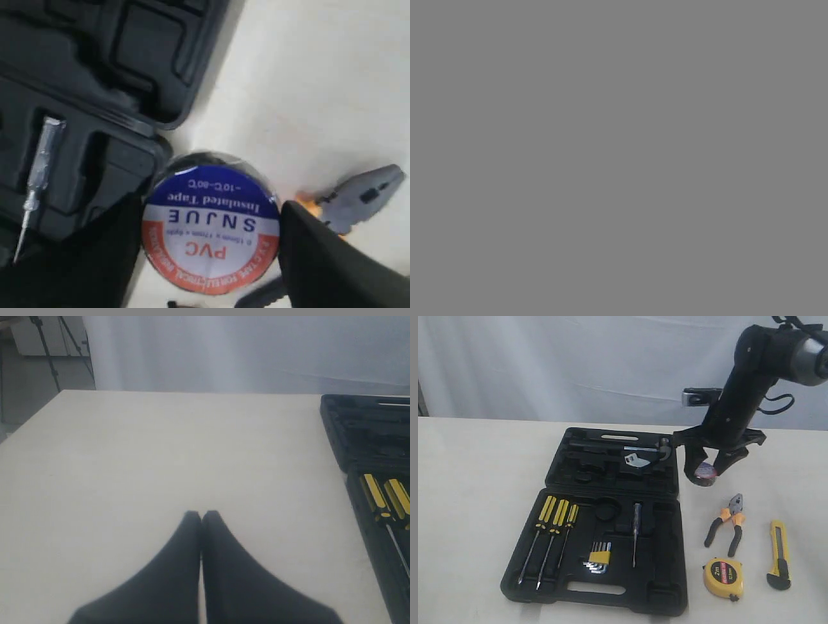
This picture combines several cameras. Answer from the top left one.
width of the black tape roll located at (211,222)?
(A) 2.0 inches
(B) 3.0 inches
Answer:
A
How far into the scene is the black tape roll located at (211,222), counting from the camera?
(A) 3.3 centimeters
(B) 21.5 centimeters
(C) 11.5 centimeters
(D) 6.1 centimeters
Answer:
C
